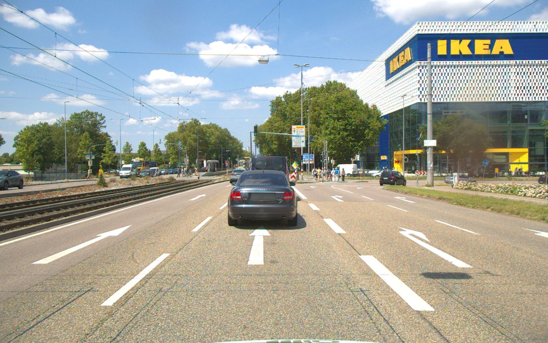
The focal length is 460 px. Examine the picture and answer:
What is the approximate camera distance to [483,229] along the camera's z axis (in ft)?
38.9

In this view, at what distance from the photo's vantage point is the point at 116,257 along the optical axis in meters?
7.96

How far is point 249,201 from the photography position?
1139 centimetres

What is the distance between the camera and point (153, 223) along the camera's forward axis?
41.8 feet

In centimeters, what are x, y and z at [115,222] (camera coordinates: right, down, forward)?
(-462, 144, 1302)

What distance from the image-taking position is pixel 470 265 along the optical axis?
747 cm

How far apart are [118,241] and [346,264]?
4.97 metres

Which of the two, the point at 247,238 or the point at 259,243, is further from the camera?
the point at 247,238

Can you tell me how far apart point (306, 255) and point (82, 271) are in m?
3.66

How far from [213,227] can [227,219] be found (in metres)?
1.91

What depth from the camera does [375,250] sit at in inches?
343

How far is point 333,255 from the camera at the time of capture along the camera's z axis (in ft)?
27.1

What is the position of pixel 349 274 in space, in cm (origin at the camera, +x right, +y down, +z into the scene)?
(106, 149, 682)

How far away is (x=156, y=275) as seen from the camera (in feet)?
21.6

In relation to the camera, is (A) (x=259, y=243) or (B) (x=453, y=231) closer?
(A) (x=259, y=243)

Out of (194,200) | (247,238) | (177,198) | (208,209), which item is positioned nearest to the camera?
(247,238)

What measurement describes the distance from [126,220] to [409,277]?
29.8 feet

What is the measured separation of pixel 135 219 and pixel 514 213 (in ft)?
41.6

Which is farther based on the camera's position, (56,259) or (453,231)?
(453,231)

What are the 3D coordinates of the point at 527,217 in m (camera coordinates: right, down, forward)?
(8.12, 1.51, 15.01)

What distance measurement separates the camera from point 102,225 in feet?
39.8

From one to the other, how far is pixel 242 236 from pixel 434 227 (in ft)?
17.5

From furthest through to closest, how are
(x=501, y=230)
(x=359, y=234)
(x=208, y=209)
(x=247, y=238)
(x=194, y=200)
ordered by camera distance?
(x=194, y=200) → (x=208, y=209) → (x=501, y=230) → (x=359, y=234) → (x=247, y=238)
